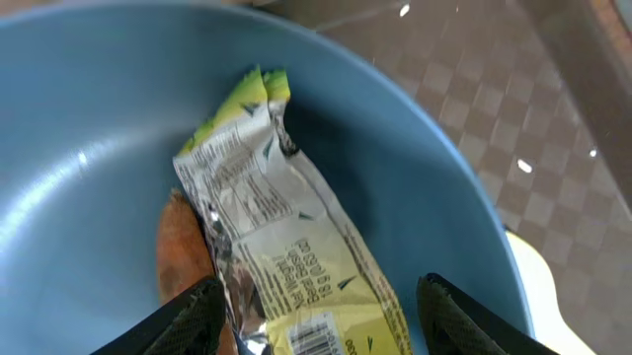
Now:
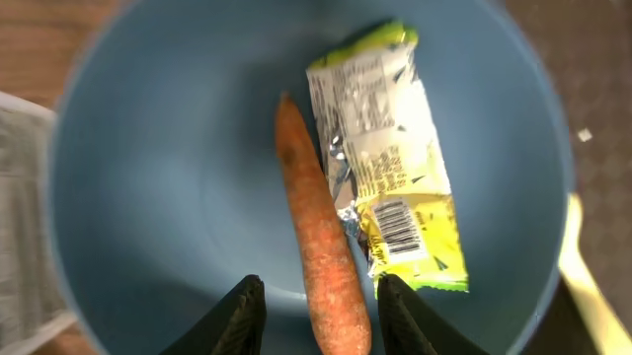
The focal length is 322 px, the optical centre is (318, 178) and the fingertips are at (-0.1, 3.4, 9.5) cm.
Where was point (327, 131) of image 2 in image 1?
[209, 235]
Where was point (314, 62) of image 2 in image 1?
[184, 146]
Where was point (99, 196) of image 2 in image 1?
out of view
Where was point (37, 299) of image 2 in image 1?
out of view
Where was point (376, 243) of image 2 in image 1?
out of view
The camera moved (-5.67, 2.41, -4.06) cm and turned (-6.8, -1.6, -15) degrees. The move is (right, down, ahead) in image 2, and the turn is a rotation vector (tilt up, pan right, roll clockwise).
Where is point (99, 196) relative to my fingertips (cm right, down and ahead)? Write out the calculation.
Match in image 1: out of view, so can't triangulate
Depth by eye ≈ 13.0 cm
Right of the camera ≈ -9.0 cm
Down from the camera ≈ 0.8 cm
Offset = (right, down, depth) - fingertips = (-9.0, 0.8, 13.0) - (-0.1, 3.4, 9.5) = (-8.9, -2.6, 3.5) cm
Would closing now pinch that exact spot? no
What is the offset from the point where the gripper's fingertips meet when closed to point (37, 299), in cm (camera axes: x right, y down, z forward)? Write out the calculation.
Match in image 1: out of view, so can't triangulate
Depth by eye ≈ 12.8 cm
Right of the camera ≈ -11.4 cm
Down from the camera ≈ 4.9 cm
Offset = (right, down, depth) - fingertips = (-11.4, 4.9, 12.8) - (-0.1, 3.4, 9.5) = (-11.3, 1.5, 3.3) cm
Would closing now pinch that exact spot? no
